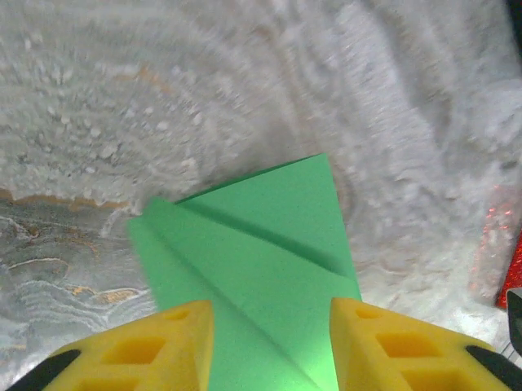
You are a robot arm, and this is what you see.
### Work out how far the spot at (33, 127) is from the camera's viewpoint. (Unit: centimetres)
around 10.1 centimetres

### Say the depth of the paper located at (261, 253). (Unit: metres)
around 0.147 metres

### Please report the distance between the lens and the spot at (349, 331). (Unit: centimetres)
around 7.4 centimetres

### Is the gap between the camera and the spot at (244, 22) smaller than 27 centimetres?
yes

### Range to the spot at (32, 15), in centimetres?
around 9.8 centimetres

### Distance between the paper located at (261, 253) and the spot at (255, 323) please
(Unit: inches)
around 1.3 inches

